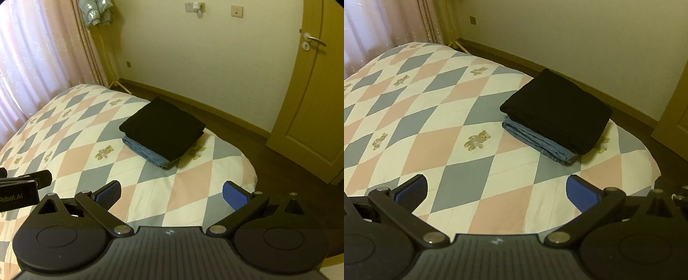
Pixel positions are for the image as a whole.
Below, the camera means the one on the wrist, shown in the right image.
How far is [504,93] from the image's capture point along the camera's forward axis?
2.388 feet

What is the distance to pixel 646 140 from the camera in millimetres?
1289

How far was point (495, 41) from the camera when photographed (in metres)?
1.871

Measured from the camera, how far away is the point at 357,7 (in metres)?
1.068

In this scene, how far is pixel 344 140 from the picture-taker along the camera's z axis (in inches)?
26.41

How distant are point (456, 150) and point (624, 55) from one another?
1.204 m

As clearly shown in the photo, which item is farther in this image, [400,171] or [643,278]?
[400,171]

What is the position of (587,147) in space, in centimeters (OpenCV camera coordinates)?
(18.0, 1.8, 51.8)

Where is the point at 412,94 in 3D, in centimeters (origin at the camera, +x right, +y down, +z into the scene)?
(-40.0, -17.8, 76.1)

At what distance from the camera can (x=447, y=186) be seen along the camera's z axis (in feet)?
1.755

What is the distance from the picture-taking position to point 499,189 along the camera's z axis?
528mm

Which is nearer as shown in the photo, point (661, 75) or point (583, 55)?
point (661, 75)

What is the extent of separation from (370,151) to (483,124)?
409 millimetres

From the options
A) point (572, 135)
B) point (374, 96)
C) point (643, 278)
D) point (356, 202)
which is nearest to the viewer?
point (643, 278)

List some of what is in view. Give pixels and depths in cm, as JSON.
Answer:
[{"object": "folded black garment", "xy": [558, 115], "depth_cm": 57.7}, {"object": "bed", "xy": [410, 119], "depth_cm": 65.6}, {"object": "wall", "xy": [558, 28], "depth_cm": 137.4}]

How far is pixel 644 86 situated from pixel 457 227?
1.375 m

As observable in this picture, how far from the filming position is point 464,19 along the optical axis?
6.260ft

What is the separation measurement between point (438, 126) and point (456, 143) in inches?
3.38
